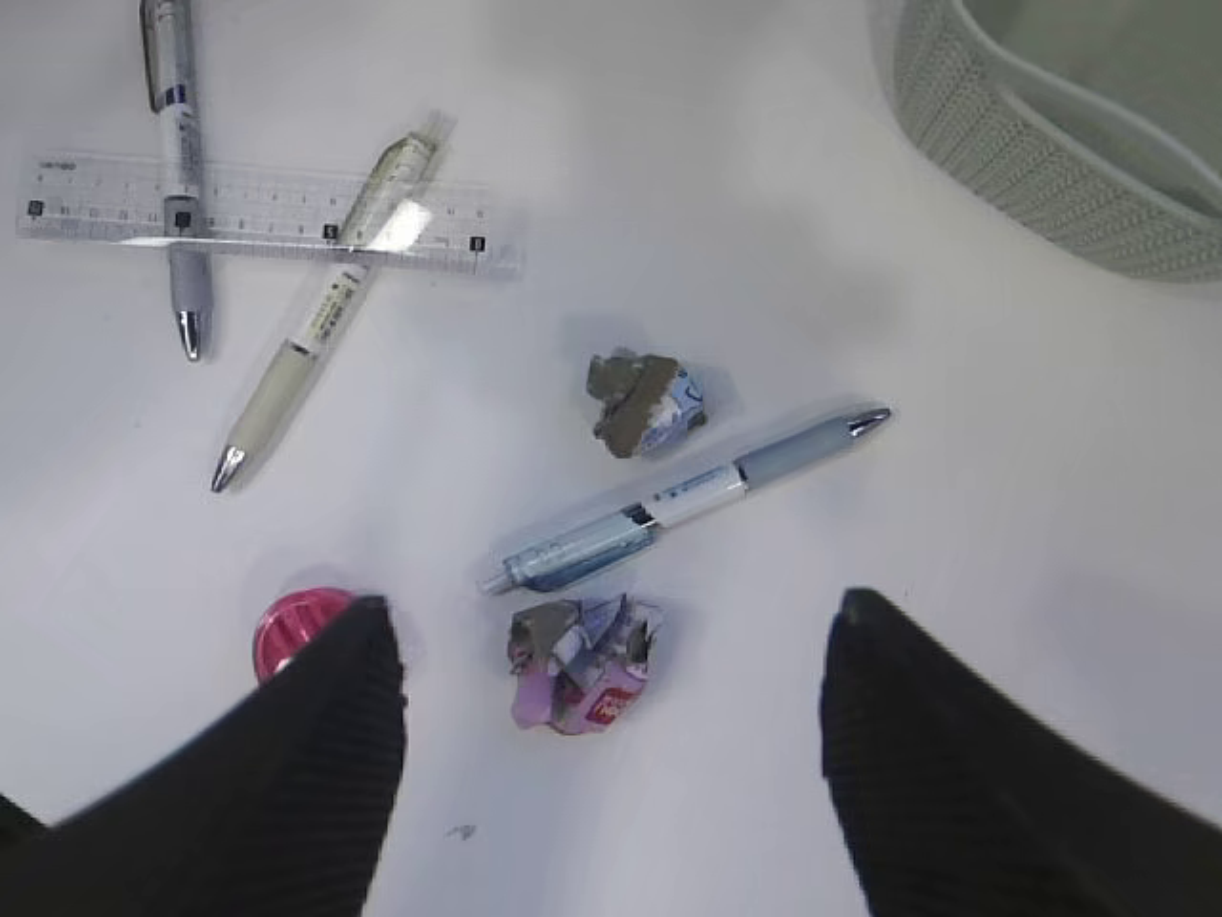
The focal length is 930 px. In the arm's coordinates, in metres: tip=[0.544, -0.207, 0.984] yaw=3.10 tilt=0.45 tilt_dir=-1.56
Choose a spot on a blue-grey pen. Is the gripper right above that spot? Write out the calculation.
Blue-grey pen: pixel (575, 554)
Going straight down, the gripper lands at: (610, 511)
Error right in the image ≈ -0.011 m
Error up in the image ≈ -0.014 m
Image right, in the arm's axes = (cos(yaw), sin(yaw)) = (cos(3.10), sin(3.10)) = (-0.999, 0.042)
Image up, in the arm's axes = (-sin(yaw), cos(yaw)) = (-0.042, -0.999)
Move = error right × image right + error up × image up = -0.011 × (-0.999, 0.042) + (-0.014) × (-0.042, -0.999) = (0.012, 0.014) m
Target = tip + move = (0.544, -0.207) + (0.012, 0.014) = (0.556, -0.193) m
Length of the move = √(0.012² + 0.014²) = 0.018 m
Lined up (within 0.02 m)? 0.018 < 0.02, so yes
